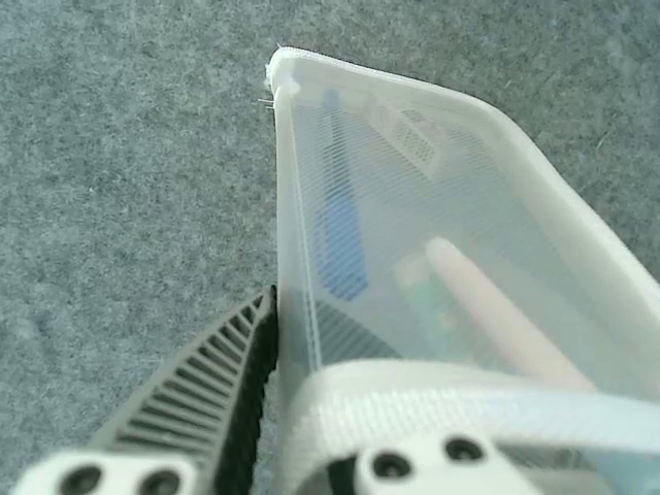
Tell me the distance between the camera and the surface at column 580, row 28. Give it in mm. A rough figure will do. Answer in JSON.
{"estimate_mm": 249}
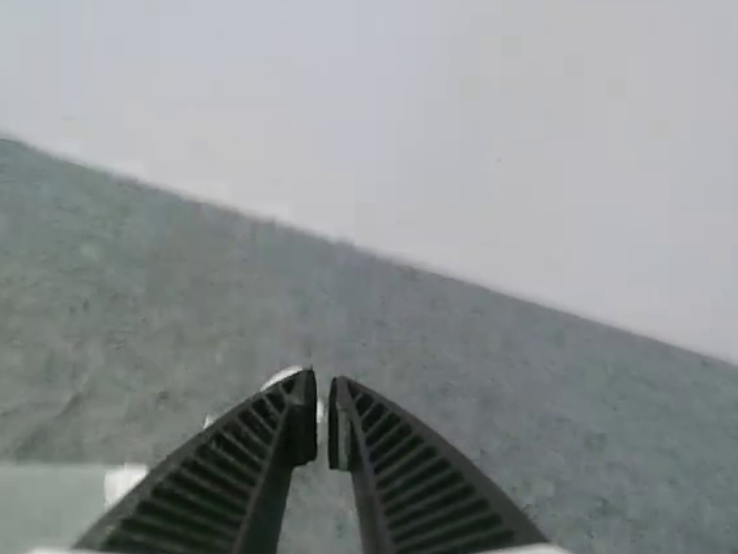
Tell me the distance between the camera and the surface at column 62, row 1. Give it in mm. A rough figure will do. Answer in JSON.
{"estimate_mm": 437}
